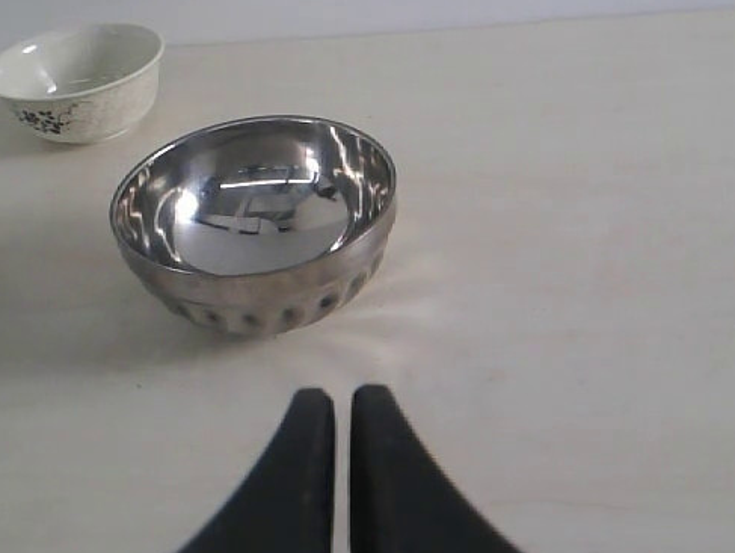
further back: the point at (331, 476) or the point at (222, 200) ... the point at (222, 200)
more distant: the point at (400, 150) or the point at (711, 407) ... the point at (400, 150)
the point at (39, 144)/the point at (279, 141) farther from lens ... the point at (39, 144)
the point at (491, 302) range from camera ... 37.7 cm
